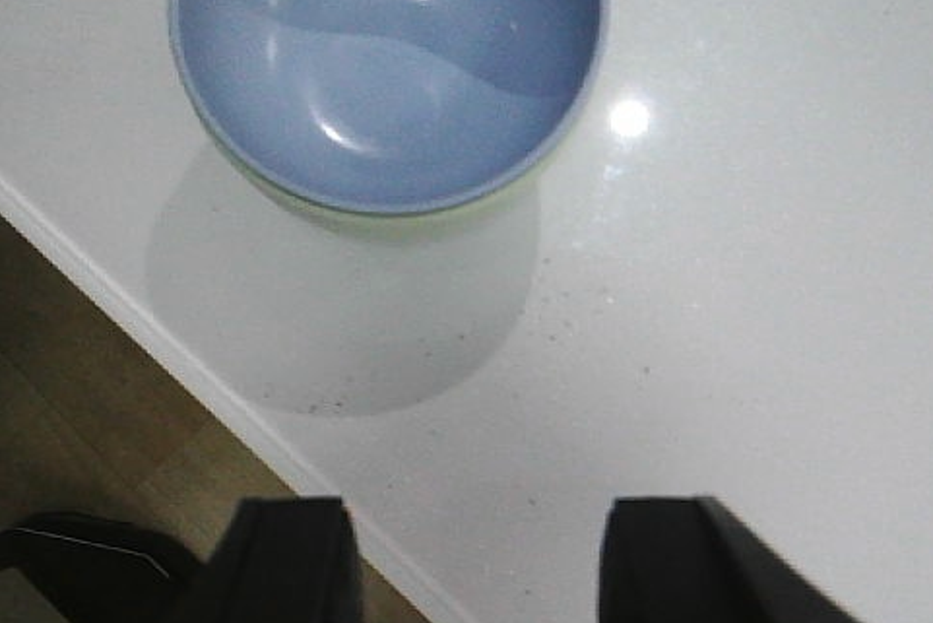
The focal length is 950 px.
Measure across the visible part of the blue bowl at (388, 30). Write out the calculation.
True size ≈ 13.1 cm
Edge pixels: (171, 41), (598, 41)
Size in the image = 598 − 171 = 427 px
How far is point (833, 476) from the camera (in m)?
0.33
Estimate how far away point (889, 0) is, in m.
0.39
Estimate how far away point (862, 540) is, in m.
0.32
